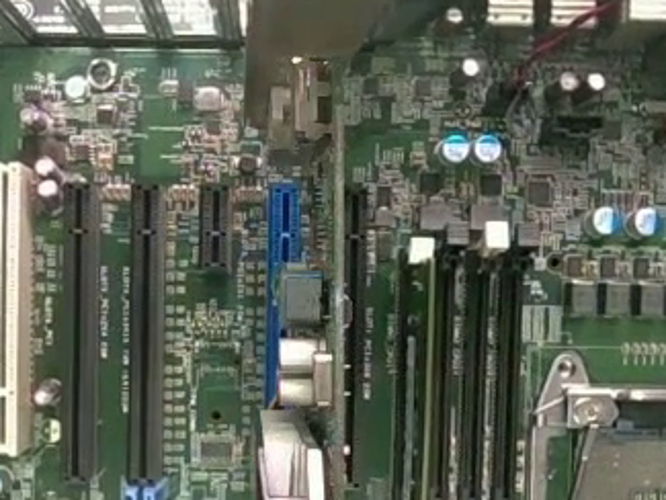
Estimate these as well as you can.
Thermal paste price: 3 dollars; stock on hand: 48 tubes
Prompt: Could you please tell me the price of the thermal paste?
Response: 3 dollars

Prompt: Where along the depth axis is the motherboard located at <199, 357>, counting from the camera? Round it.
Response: 24cm.

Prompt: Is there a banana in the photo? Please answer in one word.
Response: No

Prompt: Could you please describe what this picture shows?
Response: It shows a close-up view of the inside of a computer, with a green circuit board carrying expansion slots, memory slots and many small electronic components.

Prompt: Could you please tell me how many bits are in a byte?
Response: Eight bits

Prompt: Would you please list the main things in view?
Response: Circuit board, expansion slots, memory slots, capacitors, red wire

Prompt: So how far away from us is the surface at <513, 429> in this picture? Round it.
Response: 25cm.

